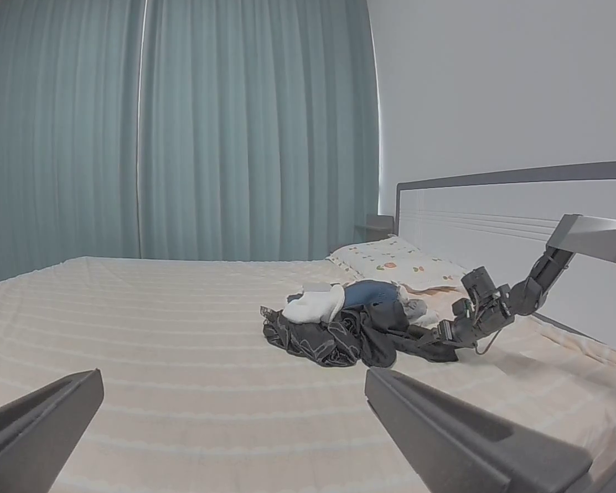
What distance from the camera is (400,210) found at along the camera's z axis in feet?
5.616

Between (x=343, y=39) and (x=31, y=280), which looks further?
(x=343, y=39)

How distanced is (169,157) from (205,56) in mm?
777

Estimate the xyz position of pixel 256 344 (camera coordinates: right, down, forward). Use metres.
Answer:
(-0.117, 0.238, 0.669)

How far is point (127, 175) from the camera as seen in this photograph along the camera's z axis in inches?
66.19

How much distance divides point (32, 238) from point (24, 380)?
6.769ft

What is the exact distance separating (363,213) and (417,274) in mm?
1030

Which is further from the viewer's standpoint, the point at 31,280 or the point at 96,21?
the point at 96,21

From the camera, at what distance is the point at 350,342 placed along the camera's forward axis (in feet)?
2.099

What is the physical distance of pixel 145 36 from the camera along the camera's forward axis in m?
1.542

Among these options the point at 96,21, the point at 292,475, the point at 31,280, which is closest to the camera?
the point at 292,475

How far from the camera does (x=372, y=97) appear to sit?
6.433 feet

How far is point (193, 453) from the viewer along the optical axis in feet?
1.062

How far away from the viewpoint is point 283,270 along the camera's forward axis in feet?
4.703

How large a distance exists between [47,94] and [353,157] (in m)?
2.418

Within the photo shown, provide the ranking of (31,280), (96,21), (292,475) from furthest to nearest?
(96,21)
(31,280)
(292,475)

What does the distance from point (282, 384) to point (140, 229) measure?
5.589ft

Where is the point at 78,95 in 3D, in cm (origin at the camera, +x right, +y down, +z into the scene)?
(-163.1, -113.8, 150.2)

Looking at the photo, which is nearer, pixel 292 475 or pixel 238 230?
pixel 292 475

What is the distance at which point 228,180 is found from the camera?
1.843 metres

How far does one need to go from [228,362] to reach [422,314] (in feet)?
1.789

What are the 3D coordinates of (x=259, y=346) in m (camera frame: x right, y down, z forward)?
(-0.109, 0.240, 0.660)

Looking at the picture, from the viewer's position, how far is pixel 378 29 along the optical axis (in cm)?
175.3
